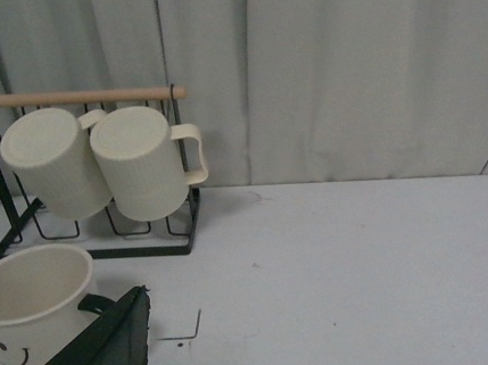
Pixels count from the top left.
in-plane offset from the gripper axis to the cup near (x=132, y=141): Left: 14.5 cm, down: 10.5 cm.
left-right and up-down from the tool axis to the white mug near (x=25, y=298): Left: 22.8 cm, down: 20.9 cm.
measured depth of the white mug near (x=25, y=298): 39.0 cm.
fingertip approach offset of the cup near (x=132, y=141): 31.2 cm.
